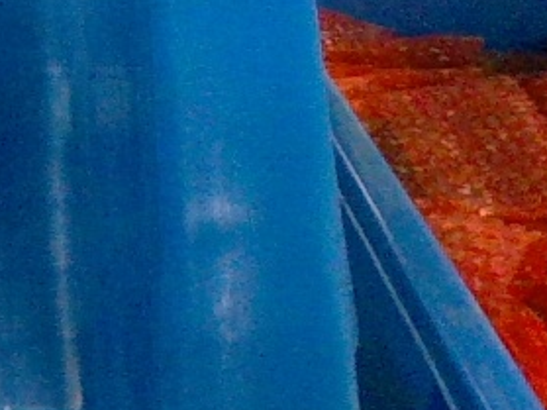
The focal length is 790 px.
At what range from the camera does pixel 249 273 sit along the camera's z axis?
7.0cm

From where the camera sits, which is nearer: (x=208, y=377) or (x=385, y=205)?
(x=208, y=377)

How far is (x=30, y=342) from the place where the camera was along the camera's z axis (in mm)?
219

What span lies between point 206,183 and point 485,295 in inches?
12.35

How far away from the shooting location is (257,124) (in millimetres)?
74

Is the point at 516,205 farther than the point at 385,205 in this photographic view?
Yes

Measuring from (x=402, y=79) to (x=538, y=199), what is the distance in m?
0.118

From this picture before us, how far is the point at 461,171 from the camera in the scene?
0.458 metres

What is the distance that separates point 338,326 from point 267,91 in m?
0.023

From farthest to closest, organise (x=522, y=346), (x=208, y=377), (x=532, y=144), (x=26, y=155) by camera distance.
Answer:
(x=532, y=144), (x=522, y=346), (x=26, y=155), (x=208, y=377)

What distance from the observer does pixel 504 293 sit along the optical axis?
370 mm

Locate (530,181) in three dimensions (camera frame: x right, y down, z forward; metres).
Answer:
(0.137, -0.011, 0.457)

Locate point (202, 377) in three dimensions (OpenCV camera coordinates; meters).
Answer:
(-0.006, 0.015, 0.066)

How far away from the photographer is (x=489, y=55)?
625 millimetres

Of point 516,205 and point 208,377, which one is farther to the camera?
point 516,205

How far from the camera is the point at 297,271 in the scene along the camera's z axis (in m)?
0.070

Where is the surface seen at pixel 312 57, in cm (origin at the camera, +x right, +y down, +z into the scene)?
(0.3, -1.4, 7.7)

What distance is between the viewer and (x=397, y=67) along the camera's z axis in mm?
533

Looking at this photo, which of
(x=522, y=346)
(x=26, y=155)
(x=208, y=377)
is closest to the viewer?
(x=208, y=377)

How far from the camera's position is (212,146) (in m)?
0.073

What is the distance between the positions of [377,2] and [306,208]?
524 millimetres

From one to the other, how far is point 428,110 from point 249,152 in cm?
43.2

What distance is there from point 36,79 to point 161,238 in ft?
0.653
